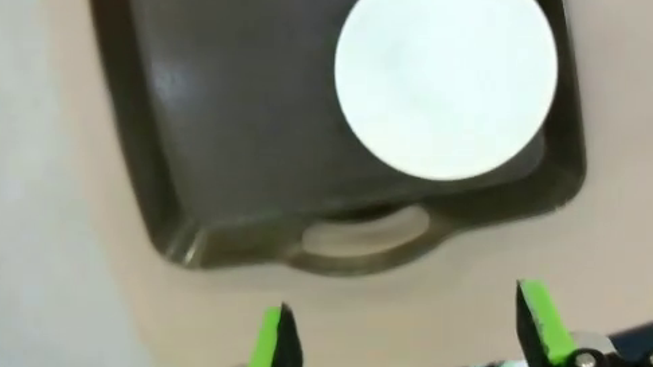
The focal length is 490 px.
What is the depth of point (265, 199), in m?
0.314
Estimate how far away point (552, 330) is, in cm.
11.0
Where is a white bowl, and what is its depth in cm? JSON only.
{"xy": [446, 65], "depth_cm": 24.2}
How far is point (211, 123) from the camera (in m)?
0.304
